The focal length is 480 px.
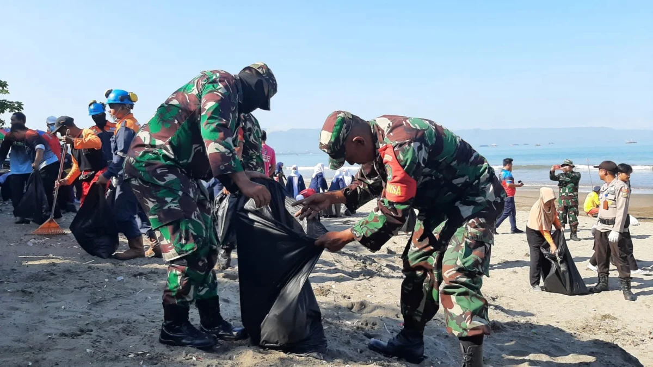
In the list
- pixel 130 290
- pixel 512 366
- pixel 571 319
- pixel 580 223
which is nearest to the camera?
pixel 512 366

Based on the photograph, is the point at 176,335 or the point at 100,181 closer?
the point at 176,335

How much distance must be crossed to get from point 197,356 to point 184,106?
1.48m

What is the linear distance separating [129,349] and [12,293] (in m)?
1.86

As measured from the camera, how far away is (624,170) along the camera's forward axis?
668cm

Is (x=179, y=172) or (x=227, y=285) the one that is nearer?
(x=179, y=172)

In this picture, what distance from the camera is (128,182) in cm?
290

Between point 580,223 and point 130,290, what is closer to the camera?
point 130,290

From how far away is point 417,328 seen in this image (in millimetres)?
3289

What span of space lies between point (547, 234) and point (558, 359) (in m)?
2.90

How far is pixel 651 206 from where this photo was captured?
54.6 feet

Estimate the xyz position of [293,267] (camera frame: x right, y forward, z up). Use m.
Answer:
(-0.20, 2.87, -0.51)

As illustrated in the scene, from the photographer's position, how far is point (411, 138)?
2654 millimetres

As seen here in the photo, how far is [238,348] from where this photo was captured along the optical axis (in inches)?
117

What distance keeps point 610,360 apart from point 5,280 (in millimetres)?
5294

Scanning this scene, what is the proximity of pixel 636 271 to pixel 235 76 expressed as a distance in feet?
23.9

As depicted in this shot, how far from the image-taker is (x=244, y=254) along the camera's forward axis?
2973 millimetres

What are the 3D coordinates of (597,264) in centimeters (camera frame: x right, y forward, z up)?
(406, 716, -122)

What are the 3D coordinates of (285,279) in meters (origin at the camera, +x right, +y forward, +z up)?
(-0.25, 2.88, -0.58)

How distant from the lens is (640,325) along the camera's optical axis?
507 centimetres

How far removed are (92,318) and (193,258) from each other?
1.23 m

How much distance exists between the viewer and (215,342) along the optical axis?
295cm

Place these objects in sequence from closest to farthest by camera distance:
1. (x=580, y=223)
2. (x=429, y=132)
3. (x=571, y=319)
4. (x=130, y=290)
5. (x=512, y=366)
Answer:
(x=429, y=132) → (x=512, y=366) → (x=130, y=290) → (x=571, y=319) → (x=580, y=223)
